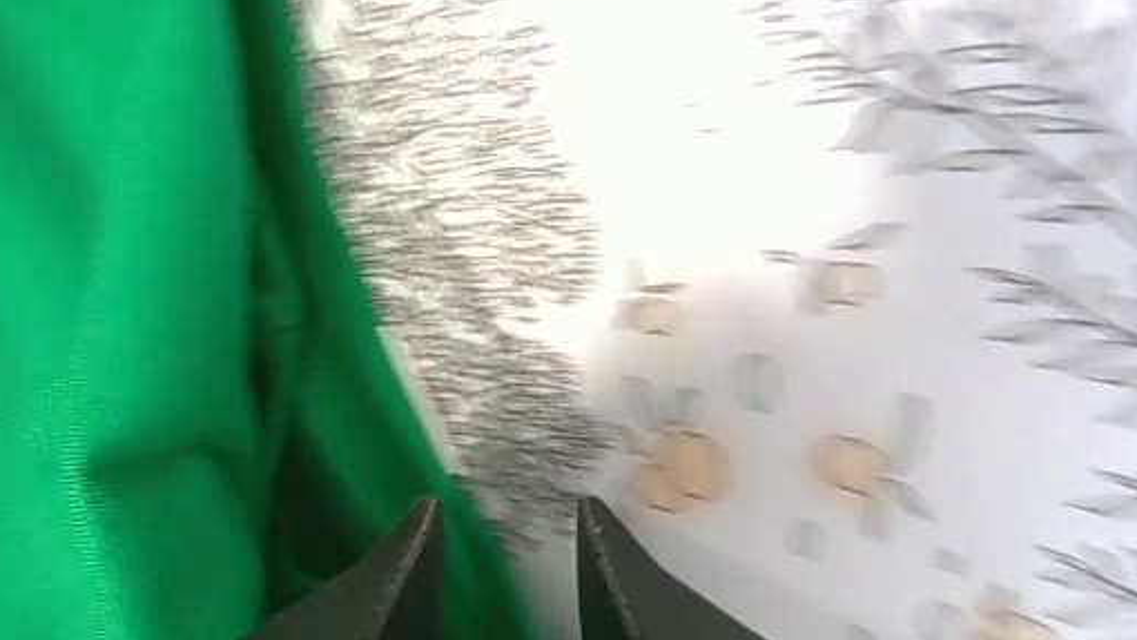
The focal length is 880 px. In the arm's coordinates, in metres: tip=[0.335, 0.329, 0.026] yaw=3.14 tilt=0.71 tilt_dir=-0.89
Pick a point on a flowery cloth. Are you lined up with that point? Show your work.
Flowery cloth: at (779, 192)
Spot straight below the gripper: (534, 493)
Gap right in the image ≈ 0.039 m
Gap up in the image ≈ 0.054 m
Image right, in the arm's axes = (cos(yaw), sin(yaw)) = (cos(3.14), sin(3.14)) = (-1.000, 0.002)
Image up, in the arm's axes = (-sin(yaw), cos(yaw)) = (-0.002, -1.000)
Move = gap right * image right + gap up * image up = 0.039 * (-1.000, 0.002) + 0.054 * (-0.002, -1.000) = (-0.039, -0.054) m
Target = tip + move = (0.335, 0.329) + (-0.039, -0.054) = (0.296, 0.275) m
Distance to move = sqrt((-0.039)^2 + (-0.054)^2) = 0.067 m
Lined up (within 0.02 m)? 0.067 >= 0.02, so no
